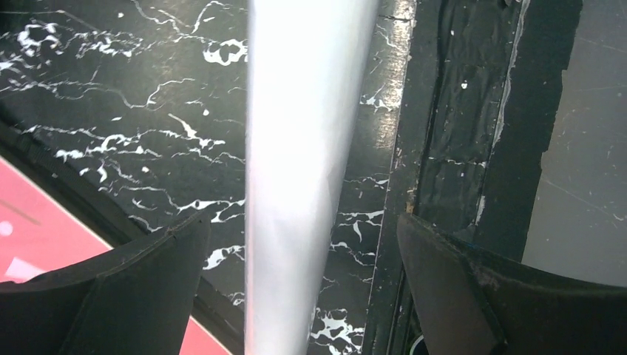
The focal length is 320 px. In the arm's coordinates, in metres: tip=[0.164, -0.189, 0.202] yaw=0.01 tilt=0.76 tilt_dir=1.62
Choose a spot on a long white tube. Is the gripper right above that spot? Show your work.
Long white tube: pixel (310, 36)
Going straight down, the gripper lands at: (306, 200)
Gap right in the picture ≈ 0.003 m
Gap up in the picture ≈ 0.085 m
Picture right, in the arm's axes = (cos(yaw), sin(yaw)) = (cos(0.01), sin(0.01)) = (1.000, 0.010)
Picture up, in the arm's axes = (-sin(yaw), cos(yaw)) = (-0.010, 1.000)
Move = gap right × picture right + gap up × picture up = 0.003 × (1.000, 0.010) + 0.085 × (-0.010, 1.000) = (0.002, 0.085) m
New position = tip + move = (0.164, -0.189) + (0.002, 0.085) = (0.166, -0.104) m
Length of the move = √(0.002² + 0.085²) = 0.085 m
Lined up (within 0.02 m)? 0.085 ≥ 0.02, so no
